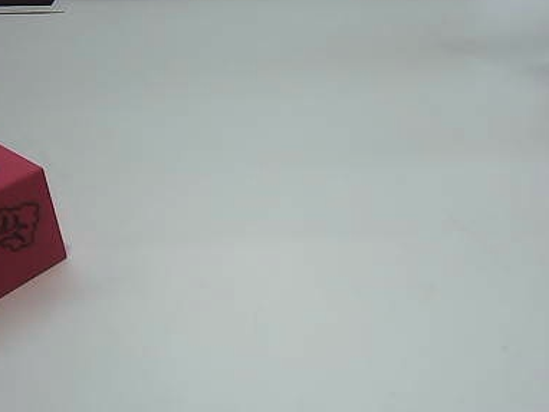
How far from the camera would you say the surface at <178, 125> is (m)? Roughly is fine. Return JSON.
Answer: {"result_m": 0.42}
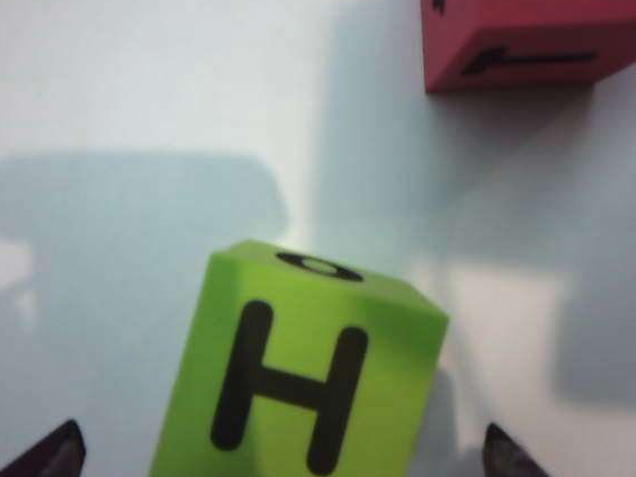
How far from the camera would you say the surface at <24, 120> is (m)? Roughly is fine. Return JSON.
Answer: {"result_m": 0.15}
